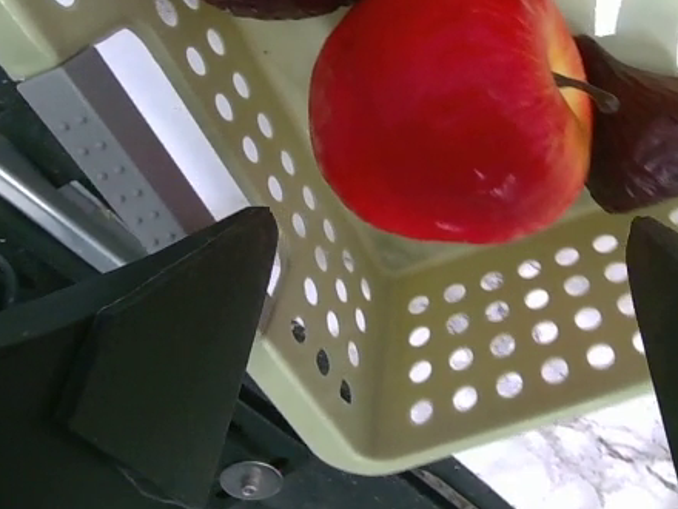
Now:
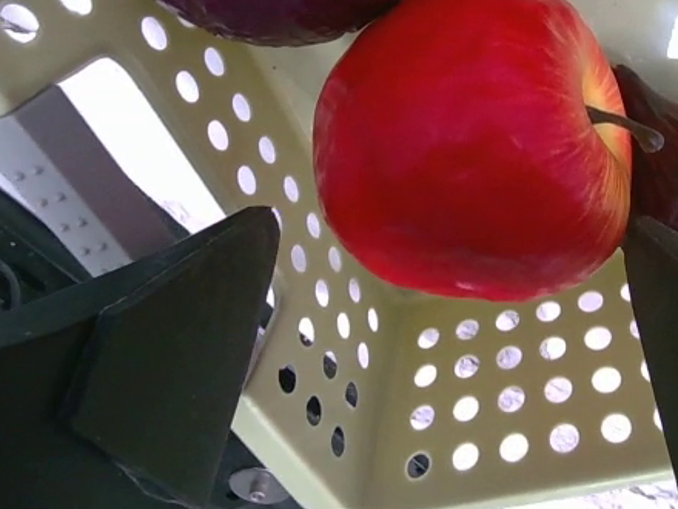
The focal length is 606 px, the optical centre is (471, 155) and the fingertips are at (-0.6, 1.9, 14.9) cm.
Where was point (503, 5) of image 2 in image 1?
out of view
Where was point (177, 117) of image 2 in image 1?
[189, 87]
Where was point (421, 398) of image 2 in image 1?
[418, 356]
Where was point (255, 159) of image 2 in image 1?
[255, 132]
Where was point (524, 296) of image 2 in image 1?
[501, 238]
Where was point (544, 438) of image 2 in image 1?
[537, 373]
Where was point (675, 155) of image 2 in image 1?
[635, 104]
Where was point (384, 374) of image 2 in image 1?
[381, 338]
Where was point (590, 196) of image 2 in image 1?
[554, 144]
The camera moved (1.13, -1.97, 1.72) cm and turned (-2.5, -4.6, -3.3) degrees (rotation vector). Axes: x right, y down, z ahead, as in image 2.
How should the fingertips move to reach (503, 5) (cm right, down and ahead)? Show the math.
Same point in image 1: out of view, so can't triangulate
Depth ≈ 13.1 cm
Right of the camera = (x - centre x) · depth / focal length = (503 - 471) · 13.1 / 606 = 0.7 cm
Down from the camera = (y - centre y) · depth / focal length = (5 - 155) · 13.1 / 606 = -3.2 cm
Offset = (right, down, depth) - fingertips = (0.7, -3.2, 13.1) - (-0.6, 1.9, 14.9) = (1.3, -5.1, -1.8) cm
Between the fingers? no
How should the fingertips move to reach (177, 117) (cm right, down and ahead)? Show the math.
Same point in image 1: (189, 87)
Lens distortion: small
With the camera's turn undone = (189, 87) rotated by (2.5, 4.6, 3.3) degrees = (250, 48)
Disparity in x = 250 - 177 = 73 px
Pixels from centre = 250 - 471 = -221 px
Depth = (focal length · move right - pixels from centre · move ahead) / disparity = (606 · 1.13 - (-221) · 1.72) / 73 = (684.78 - (-380.12)) / 73 = 1064.9 / 73 = 14.6 cm
Right of the camera = (x - centre x) · depth / focal length = (177 - 471) · 14.6 / 606 = -7.1 cm
Down from the camera = (y - centre y) · depth / focal length = (117 - 155) · 14.6 / 606 = -0.9 cm
Offset = (right, down, depth) - fingertips = (-7.1, -0.9, 14.6) - (-0.6, 1.9, 14.9) = (-6.5, -2.8, -0.3) cm
Between the fingers? no
